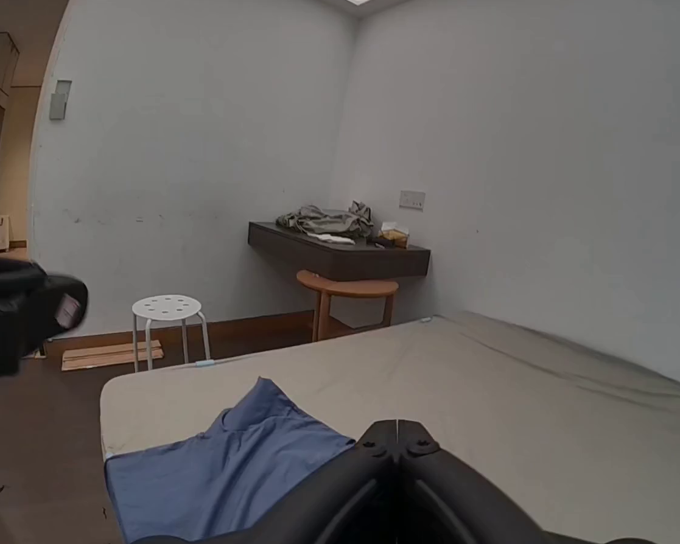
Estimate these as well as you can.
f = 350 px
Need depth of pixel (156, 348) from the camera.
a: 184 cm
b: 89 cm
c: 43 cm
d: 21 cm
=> a
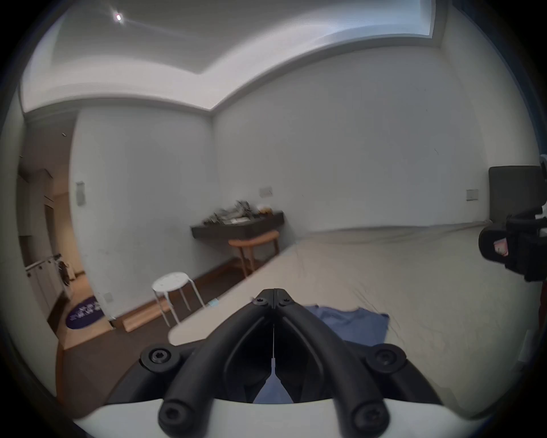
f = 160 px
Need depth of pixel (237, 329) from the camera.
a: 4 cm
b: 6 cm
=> b
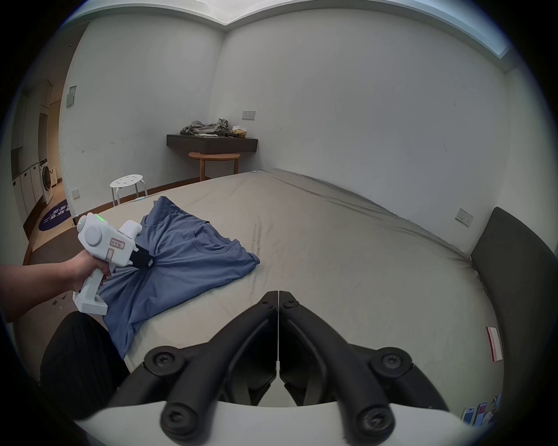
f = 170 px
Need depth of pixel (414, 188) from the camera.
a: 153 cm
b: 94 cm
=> b
